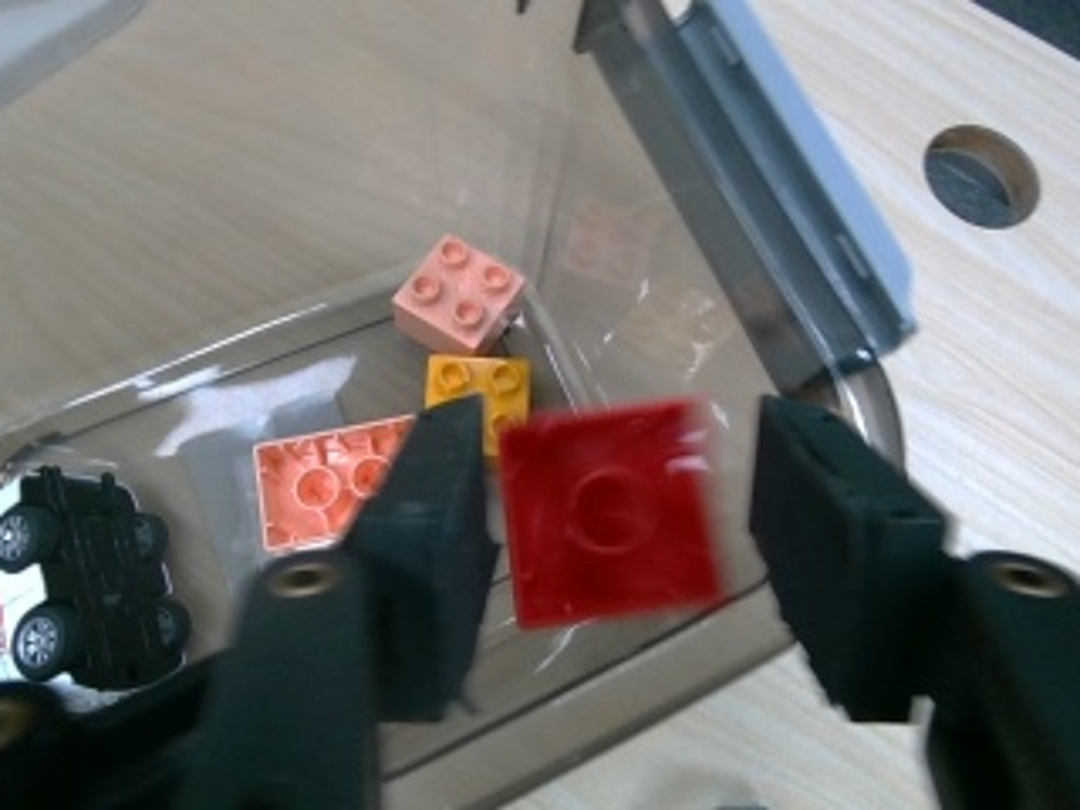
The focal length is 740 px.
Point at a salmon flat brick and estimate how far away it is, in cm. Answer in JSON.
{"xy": [318, 484], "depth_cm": 21.3}
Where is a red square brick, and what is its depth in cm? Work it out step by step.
Position in the image: (605, 514)
Edges: (598, 411), (623, 615)
Size in the image = sqrt((623 - 598)^2 + (615 - 411)^2) = 206 px
Physical size: about 2.7 cm
Distance = focal length * physical size / size in the image = 740 * 2.7 / 206 = 9.7 cm
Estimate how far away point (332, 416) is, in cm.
24.3
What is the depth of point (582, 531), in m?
0.096
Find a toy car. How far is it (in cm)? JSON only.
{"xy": [62, 575], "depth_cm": 18.4}
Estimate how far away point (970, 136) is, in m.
0.310
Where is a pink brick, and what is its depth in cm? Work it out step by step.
Position in the image: (457, 295)
Edges: (427, 347), (485, 255)
Size in the image = sqrt((485 - 427)^2 + (347 - 255)^2) = 109 px
Physical size: about 3.6 cm
Distance = focal length * physical size / size in the image = 740 * 3.6 / 109 = 24.4 cm
